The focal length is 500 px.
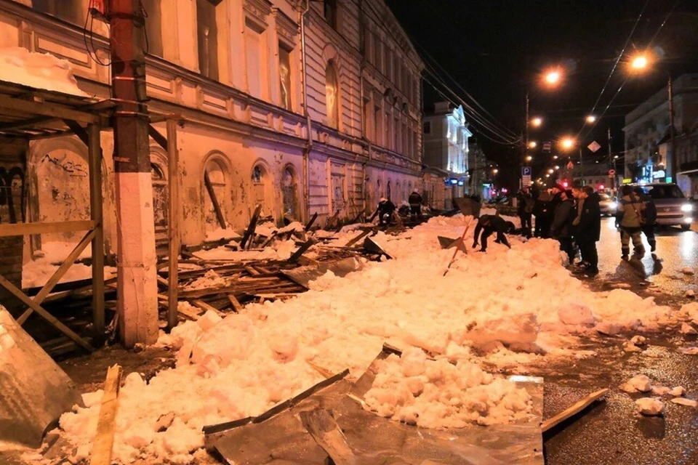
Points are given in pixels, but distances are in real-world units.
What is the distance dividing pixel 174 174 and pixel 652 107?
242 ft

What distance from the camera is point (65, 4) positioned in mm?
9297

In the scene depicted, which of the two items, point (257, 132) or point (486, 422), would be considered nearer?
point (486, 422)

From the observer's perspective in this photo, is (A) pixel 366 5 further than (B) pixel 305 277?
Yes

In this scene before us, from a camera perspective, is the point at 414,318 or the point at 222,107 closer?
the point at 414,318

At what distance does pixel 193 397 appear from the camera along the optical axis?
4.15m

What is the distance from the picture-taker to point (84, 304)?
6.68m

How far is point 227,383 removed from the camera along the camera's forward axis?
4.23 metres

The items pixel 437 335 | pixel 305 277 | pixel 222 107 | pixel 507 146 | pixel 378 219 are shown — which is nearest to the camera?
pixel 437 335

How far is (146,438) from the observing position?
350 centimetres

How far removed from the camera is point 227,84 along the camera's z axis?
45.8 ft

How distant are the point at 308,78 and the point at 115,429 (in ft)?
58.2

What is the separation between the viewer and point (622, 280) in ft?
31.4

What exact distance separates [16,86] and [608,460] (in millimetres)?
5616

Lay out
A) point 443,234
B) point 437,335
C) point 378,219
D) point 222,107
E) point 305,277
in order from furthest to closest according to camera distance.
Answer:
point 378,219, point 443,234, point 222,107, point 305,277, point 437,335

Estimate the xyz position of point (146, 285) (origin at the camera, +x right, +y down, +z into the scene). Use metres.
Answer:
(-2.26, 0.59, 5.55)

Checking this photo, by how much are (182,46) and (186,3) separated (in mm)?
1109

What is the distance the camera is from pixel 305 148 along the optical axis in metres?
19.2

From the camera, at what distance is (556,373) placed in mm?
4977

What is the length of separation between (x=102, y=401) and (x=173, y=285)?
2.13 metres

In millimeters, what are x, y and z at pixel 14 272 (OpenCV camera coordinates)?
(-4075, 483, 6062)

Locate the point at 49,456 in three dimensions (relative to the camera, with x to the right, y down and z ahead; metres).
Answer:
(-2.01, 1.50, 3.33)

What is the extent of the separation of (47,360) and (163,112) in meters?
8.54
